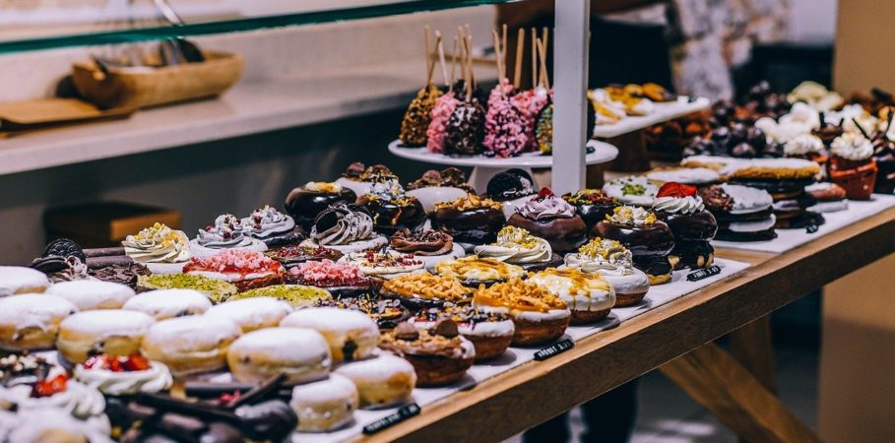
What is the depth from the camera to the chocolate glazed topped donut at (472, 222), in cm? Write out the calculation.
Edges: (429, 214), (505, 222)
True span parallel to the image plane ≈ 16.1 cm
Span in pixels = √((505 − 429)² + (222 − 214)²) = 76 px
Focal length ≈ 1220 px
Depth = focal length × true span ÷ span in pixels = 1220 × 16.1 ÷ 76 = 258.4 cm
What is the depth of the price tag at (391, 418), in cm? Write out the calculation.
Edges: (361, 432), (419, 406)
True span parallel to the image plane ≈ 8.9 cm
Span in pixels = √((419 − 361)² + (432 − 406)²) = 64 px
Depth = focal length × true span ÷ span in pixels = 1220 × 8.9 ÷ 64 = 169.7 cm
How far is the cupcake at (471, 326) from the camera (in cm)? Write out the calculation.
Edges: (424, 309), (500, 356)
True span parallel to the image plane ≈ 14.3 cm
Span in pixels = √((500 − 424)² + (356 − 309)²) = 89 px
Depth = focal length × true span ÷ span in pixels = 1220 × 14.3 ÷ 89 = 196.0 cm
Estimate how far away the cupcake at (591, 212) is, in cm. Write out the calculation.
Edges: (564, 194), (592, 229)
True span parallel to the image plane ≈ 9.4 cm
Span in pixels = √((592 − 564)² + (229 − 194)²) = 45 px
Depth = focal length × true span ÷ span in pixels = 1220 × 9.4 ÷ 45 = 254.8 cm
